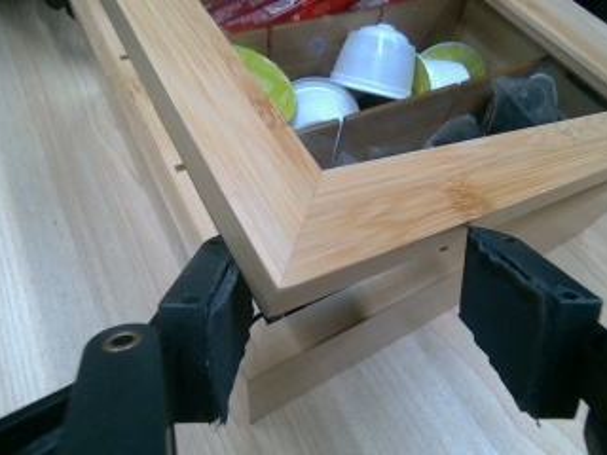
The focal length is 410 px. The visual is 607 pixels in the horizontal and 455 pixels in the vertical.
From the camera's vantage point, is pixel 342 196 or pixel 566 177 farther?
pixel 566 177

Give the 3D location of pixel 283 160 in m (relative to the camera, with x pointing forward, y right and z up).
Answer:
(0.092, -0.004, 0.015)

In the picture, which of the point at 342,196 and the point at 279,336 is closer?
the point at 342,196

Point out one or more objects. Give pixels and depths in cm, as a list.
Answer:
- tea box lid (414, 188): 9.5 cm

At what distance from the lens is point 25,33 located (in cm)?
29.7

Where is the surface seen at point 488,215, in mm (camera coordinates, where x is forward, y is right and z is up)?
(96, 44, 3)

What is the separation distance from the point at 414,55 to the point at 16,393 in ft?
0.80

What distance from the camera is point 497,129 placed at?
8.05 inches

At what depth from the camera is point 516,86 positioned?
19.5cm

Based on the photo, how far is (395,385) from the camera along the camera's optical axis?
0.618 feet

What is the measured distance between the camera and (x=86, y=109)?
26.3 cm

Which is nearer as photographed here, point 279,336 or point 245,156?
point 245,156

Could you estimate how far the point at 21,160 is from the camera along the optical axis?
0.775ft

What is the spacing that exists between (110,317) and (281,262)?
0.485 feet

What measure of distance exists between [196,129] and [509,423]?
0.19 metres

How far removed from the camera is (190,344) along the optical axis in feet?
0.22

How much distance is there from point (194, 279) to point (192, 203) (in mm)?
53

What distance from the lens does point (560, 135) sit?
0.15 metres
